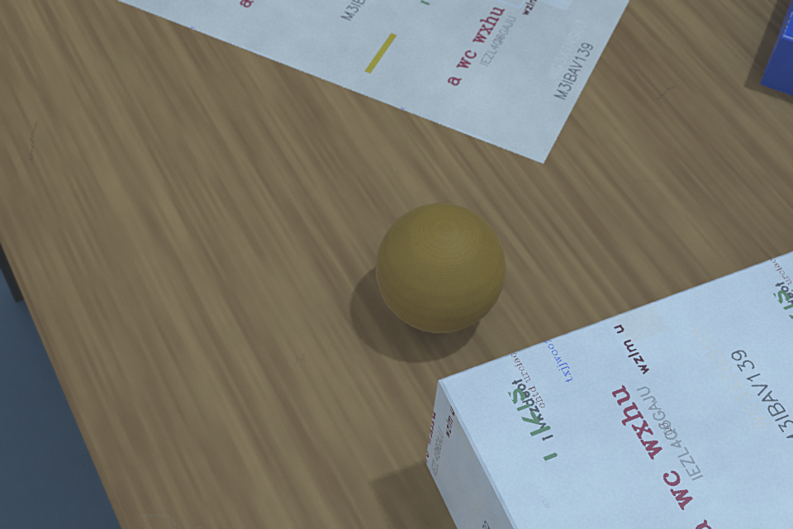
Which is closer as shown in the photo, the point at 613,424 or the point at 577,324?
the point at 613,424

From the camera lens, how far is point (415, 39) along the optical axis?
1.486 ft

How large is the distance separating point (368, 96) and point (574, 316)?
0.124 meters

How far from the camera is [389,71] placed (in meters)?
0.442

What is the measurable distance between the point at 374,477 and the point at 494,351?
0.061m

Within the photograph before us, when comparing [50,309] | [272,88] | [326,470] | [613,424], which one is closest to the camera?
[613,424]

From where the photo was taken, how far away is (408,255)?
344 millimetres

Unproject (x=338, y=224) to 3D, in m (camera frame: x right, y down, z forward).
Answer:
(-0.021, -0.014, 0.397)

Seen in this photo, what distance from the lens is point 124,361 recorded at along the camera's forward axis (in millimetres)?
361

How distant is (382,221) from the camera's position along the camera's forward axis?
1.309 feet

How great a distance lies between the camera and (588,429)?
29.4 cm

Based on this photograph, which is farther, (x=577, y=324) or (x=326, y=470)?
(x=577, y=324)

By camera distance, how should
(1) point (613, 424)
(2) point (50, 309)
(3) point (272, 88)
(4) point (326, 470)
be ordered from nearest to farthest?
(1) point (613, 424) → (4) point (326, 470) → (2) point (50, 309) → (3) point (272, 88)

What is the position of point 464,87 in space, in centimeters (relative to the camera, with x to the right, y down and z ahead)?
(2.7, -7.1, 43.9)

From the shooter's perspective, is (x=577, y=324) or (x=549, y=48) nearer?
(x=577, y=324)

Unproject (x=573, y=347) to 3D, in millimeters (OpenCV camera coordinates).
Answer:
(50, 23, 309)

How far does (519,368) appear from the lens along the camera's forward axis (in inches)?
11.97

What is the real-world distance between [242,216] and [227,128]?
43 mm

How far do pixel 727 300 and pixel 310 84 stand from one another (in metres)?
0.193

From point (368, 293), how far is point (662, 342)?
0.111 meters

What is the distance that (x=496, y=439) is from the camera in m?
0.291

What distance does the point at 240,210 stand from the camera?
39.9 centimetres

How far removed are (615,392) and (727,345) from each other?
0.121ft
